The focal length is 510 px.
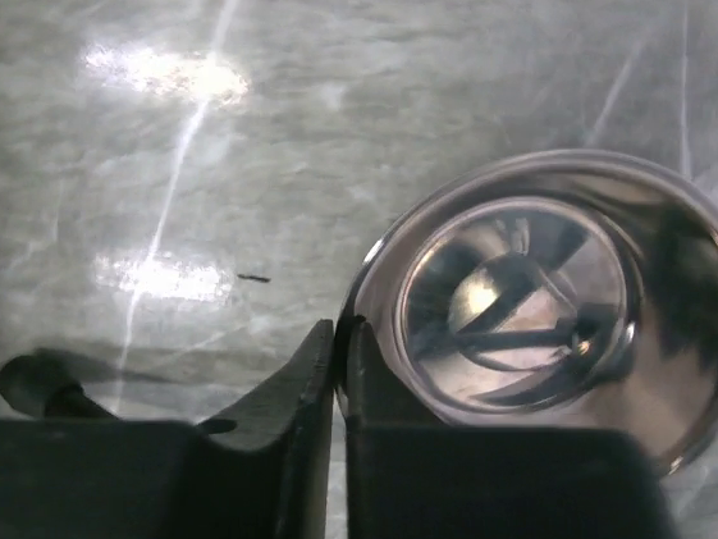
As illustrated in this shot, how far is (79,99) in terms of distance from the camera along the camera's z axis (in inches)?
5.85

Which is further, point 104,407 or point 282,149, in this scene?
point 104,407

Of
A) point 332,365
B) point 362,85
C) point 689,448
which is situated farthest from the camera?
point 689,448

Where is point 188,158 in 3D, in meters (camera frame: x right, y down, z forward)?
(-0.052, -0.034, 0.154)

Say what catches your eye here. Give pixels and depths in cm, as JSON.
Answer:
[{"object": "steel bowl", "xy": [544, 297], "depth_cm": 16.3}, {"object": "table", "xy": [167, 73], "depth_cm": 14.6}]

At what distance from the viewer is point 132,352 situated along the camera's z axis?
179 mm

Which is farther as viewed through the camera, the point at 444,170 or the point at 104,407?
the point at 104,407

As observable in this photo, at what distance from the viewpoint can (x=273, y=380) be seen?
0.098 metres

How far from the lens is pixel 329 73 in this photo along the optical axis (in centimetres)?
14.5

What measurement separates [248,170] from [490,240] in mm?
78

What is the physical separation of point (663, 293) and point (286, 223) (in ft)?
0.405

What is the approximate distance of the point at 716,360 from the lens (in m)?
0.162

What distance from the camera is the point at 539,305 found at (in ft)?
0.537

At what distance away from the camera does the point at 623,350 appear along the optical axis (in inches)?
6.60

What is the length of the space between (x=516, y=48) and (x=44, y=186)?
15.0 centimetres

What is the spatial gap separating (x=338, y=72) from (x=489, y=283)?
8.0 cm

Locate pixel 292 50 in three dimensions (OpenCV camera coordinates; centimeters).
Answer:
(-1.9, -6.3, 14.3)

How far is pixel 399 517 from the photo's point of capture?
3.0 cm
